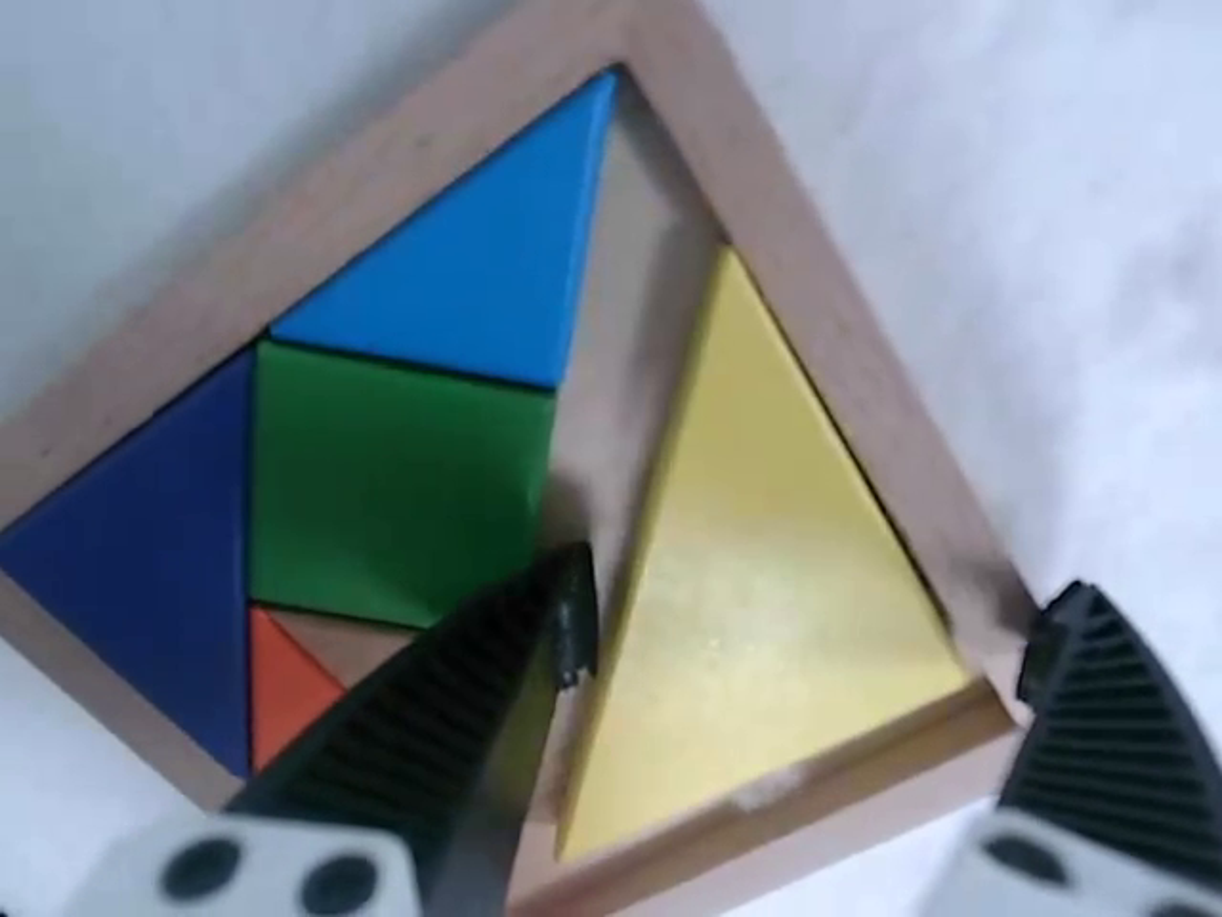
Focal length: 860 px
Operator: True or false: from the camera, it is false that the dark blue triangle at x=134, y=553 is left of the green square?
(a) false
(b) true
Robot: a
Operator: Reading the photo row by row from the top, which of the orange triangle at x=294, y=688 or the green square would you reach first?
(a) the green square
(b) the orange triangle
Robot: a
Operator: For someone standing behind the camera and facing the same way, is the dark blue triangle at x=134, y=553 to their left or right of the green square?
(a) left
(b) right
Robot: a
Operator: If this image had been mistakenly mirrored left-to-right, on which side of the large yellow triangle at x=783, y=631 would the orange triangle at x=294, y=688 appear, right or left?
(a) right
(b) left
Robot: a
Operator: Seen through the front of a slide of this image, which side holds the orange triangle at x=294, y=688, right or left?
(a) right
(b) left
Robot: b
